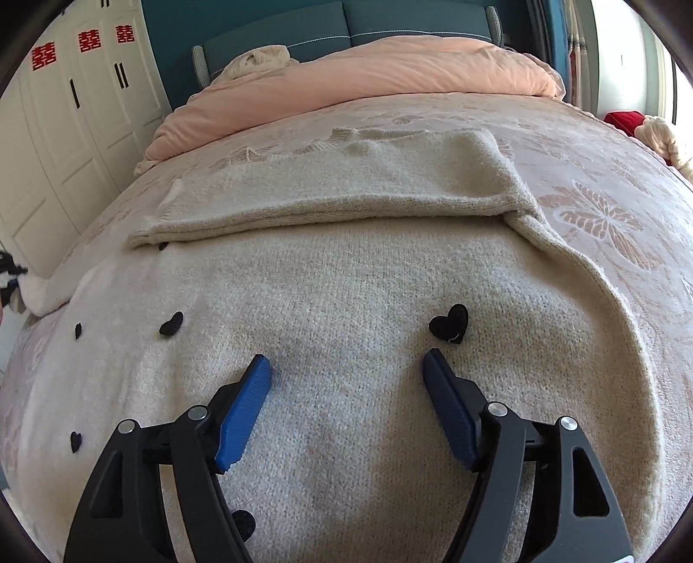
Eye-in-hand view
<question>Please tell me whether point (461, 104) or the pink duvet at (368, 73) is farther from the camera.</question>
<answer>The pink duvet at (368, 73) is deeper.</answer>
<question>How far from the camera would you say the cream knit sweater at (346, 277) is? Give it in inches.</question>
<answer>I'd say 5.6 inches.</answer>
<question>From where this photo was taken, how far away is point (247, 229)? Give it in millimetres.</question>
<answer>The depth is 197 millimetres.</answer>
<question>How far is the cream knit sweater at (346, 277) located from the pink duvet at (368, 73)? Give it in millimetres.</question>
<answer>Somewhere around 820 millimetres.</answer>
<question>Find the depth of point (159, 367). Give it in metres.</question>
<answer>0.120 metres.</answer>
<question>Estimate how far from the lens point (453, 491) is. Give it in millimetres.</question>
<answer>About 65 millimetres.</answer>
